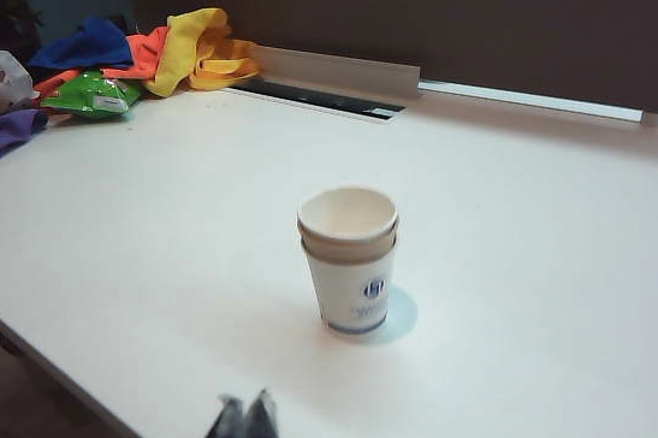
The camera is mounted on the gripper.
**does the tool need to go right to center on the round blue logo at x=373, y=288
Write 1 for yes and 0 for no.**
1

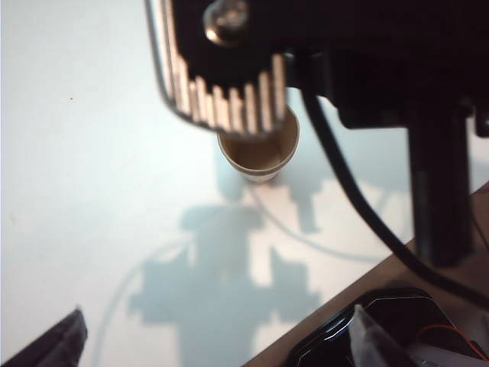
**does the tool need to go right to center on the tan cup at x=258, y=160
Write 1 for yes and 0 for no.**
1

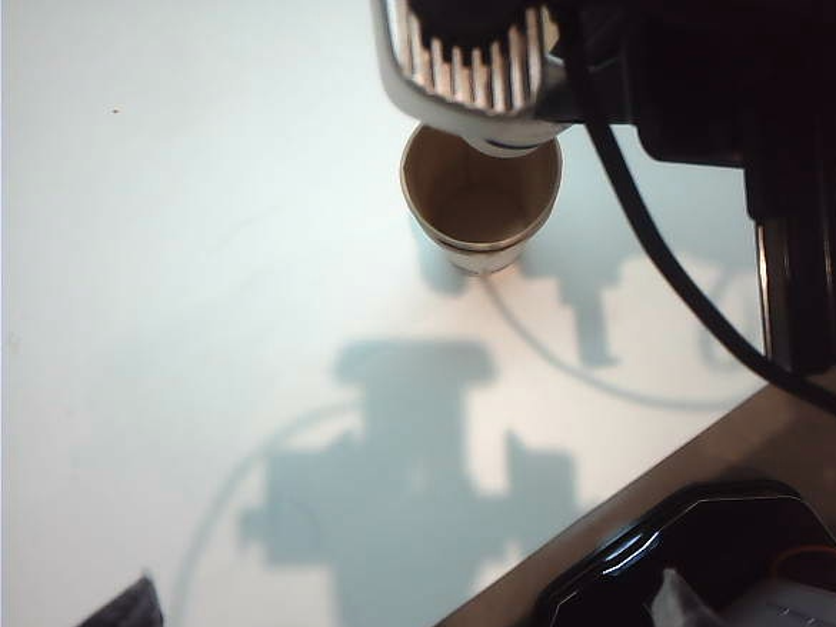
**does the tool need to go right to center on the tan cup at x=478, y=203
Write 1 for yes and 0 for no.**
1

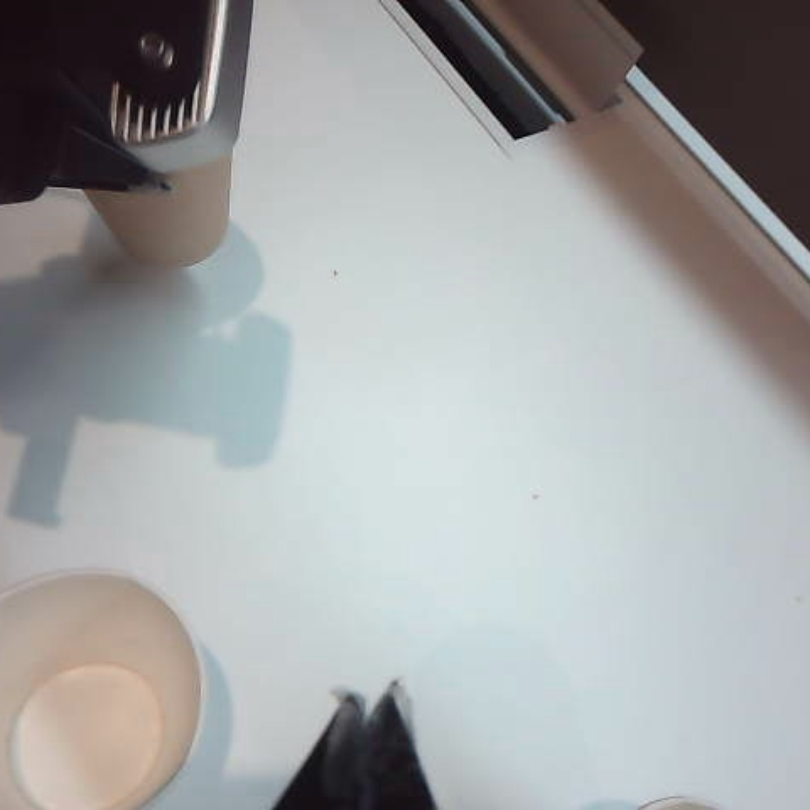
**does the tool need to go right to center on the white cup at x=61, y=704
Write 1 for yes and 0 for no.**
0

